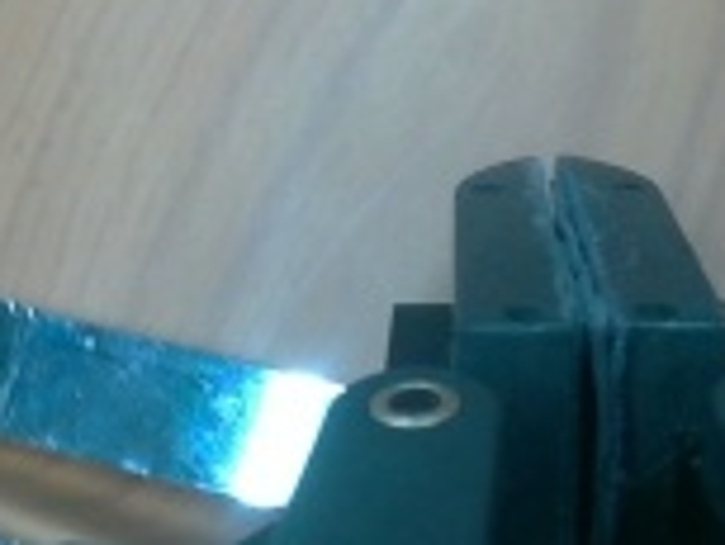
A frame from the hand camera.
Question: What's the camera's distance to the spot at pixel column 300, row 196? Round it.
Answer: approx. 12 centimeters

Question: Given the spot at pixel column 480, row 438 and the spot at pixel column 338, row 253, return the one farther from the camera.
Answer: the spot at pixel column 338, row 253

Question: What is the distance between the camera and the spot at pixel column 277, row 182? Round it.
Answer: approx. 12 centimeters

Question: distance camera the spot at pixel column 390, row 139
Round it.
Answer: approx. 12 centimeters

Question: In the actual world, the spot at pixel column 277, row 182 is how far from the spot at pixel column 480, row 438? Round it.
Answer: approx. 6 centimeters

